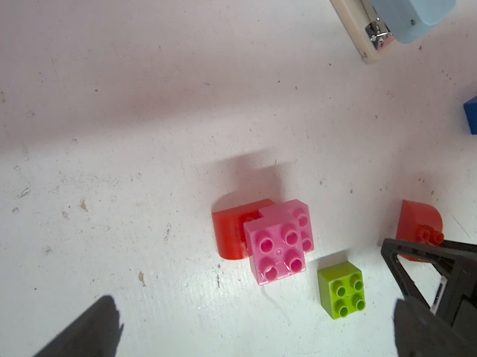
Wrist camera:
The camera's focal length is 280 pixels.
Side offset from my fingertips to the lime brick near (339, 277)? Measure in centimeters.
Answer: 7.1 cm to the right.
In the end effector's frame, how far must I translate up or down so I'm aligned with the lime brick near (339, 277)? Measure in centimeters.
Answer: 9.8 cm down.
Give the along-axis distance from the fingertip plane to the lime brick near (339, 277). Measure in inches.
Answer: 3.9 in.
